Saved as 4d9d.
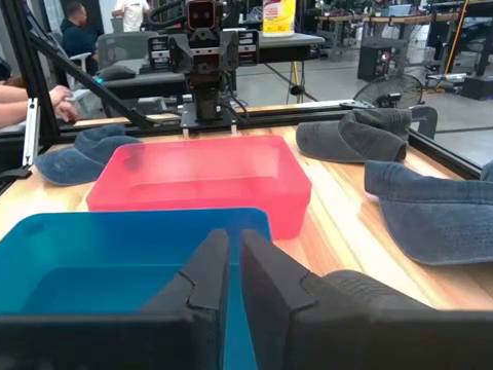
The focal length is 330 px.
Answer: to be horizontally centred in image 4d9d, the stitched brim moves left.
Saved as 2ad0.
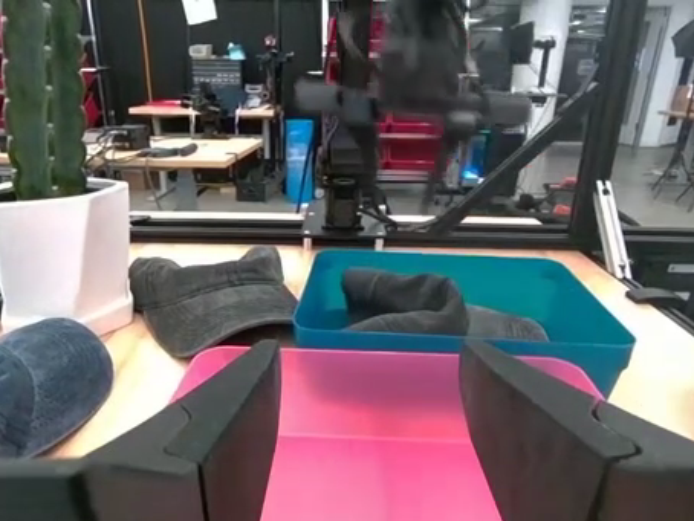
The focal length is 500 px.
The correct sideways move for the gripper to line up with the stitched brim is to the left.
